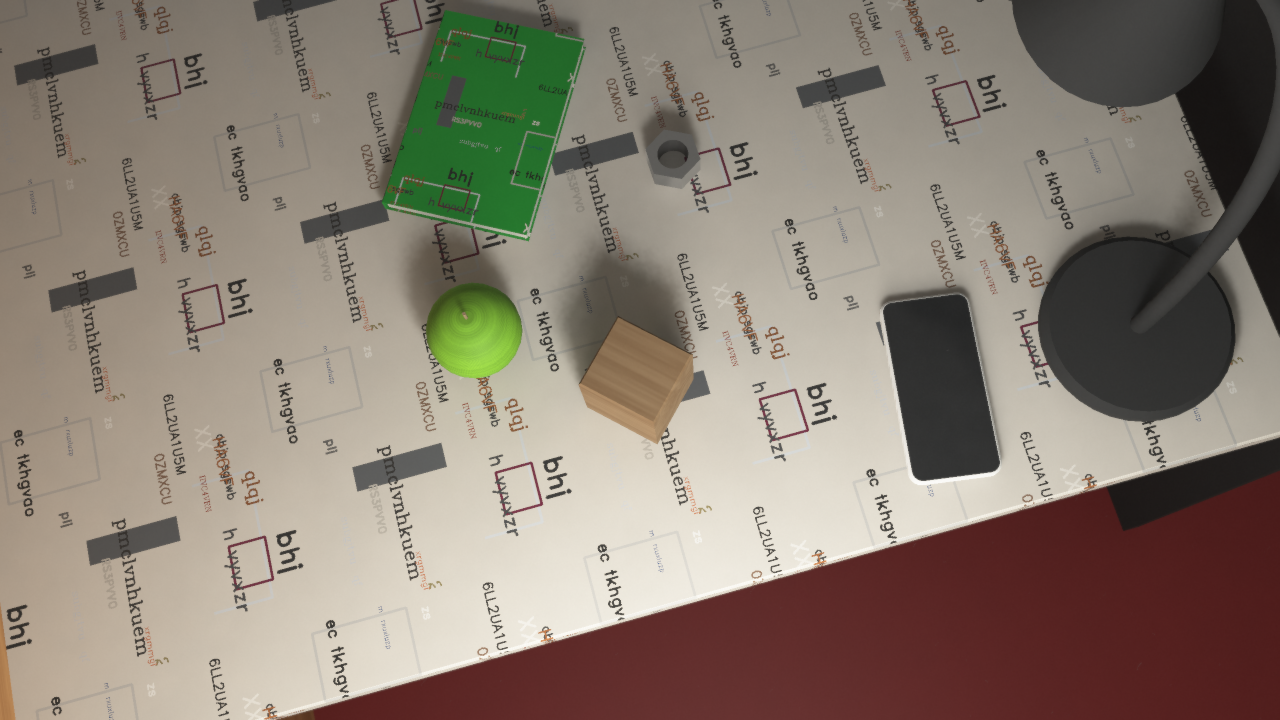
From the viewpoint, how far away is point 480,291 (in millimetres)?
924

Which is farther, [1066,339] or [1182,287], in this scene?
[1066,339]

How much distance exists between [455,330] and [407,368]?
3.23 inches

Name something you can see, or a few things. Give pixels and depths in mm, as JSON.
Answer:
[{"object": "book", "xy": [485, 125], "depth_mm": 1007}, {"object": "block", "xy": [637, 379], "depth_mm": 885}]

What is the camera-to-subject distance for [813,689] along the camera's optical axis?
159.7 cm

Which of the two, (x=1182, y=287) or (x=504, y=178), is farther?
(x=504, y=178)

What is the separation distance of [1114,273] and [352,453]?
1.942ft

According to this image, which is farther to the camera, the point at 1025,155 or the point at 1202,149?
the point at 1202,149

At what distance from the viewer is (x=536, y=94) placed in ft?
3.321

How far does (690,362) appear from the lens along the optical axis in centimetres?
89.8

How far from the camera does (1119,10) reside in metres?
0.689

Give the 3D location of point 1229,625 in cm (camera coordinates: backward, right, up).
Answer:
(-159.4, 74.7, -33.6)

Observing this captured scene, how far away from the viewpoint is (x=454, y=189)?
0.994m

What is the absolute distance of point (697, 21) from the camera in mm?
1039

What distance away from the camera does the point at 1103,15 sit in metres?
0.696

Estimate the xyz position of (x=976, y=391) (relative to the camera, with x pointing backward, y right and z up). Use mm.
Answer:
(-938, 251, -23)

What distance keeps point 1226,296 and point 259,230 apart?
75.5 cm

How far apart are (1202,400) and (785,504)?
0.315m
